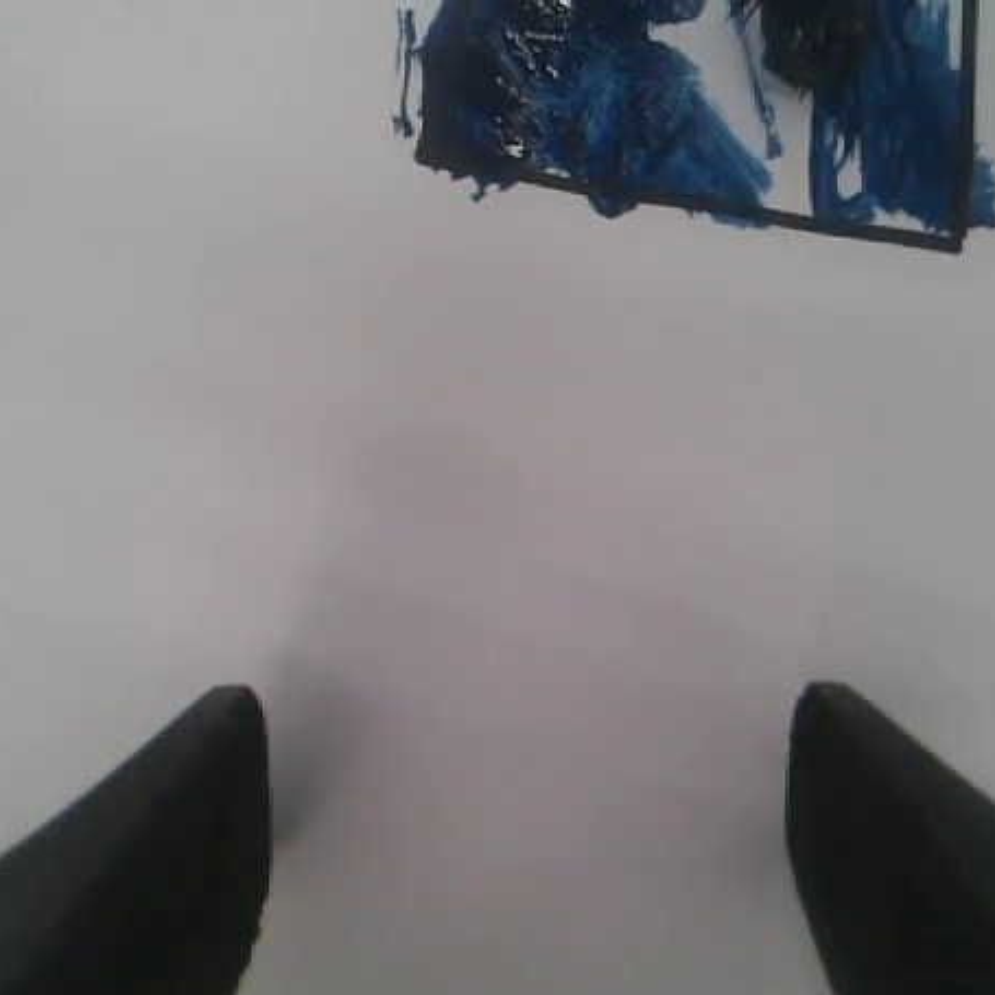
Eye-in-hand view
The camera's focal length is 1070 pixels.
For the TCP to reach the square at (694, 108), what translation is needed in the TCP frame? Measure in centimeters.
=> 2.6 right, 6.7 up and 7.2 forward
